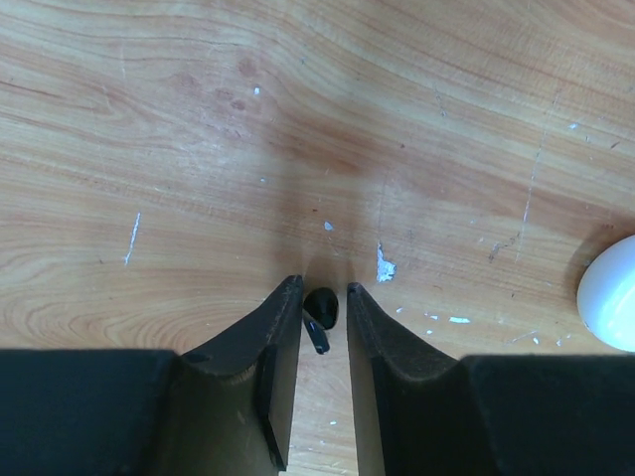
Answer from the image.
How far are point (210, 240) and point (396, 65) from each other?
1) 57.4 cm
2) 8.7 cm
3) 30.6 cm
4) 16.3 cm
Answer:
2) 8.7 cm
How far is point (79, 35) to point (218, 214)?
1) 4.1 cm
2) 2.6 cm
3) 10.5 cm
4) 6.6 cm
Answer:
4) 6.6 cm
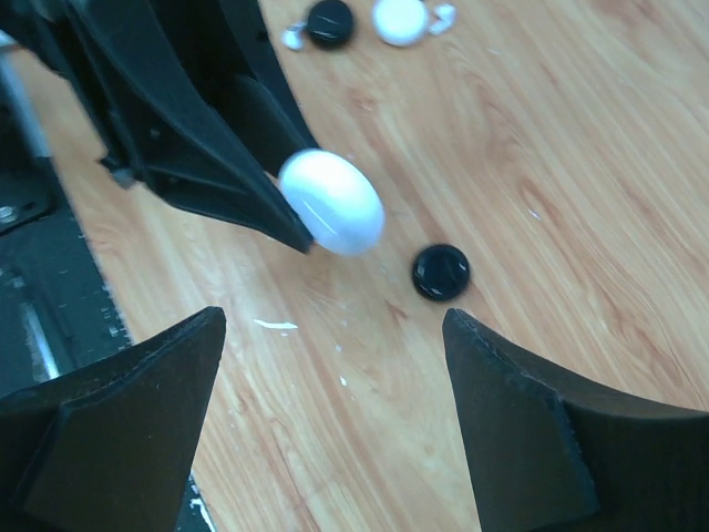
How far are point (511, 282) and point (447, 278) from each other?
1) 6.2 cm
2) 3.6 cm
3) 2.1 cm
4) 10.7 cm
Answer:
1) 6.2 cm
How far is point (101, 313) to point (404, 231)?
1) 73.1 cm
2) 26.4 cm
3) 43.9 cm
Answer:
2) 26.4 cm
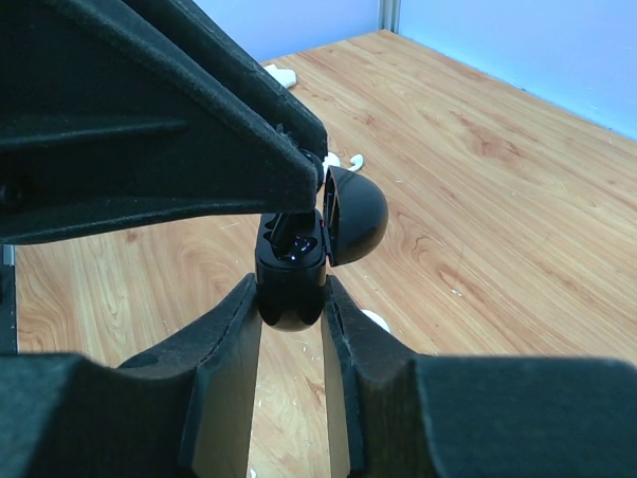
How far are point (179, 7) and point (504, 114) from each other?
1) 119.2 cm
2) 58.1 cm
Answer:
2) 58.1 cm
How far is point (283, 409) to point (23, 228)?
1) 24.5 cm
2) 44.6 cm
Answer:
1) 24.5 cm
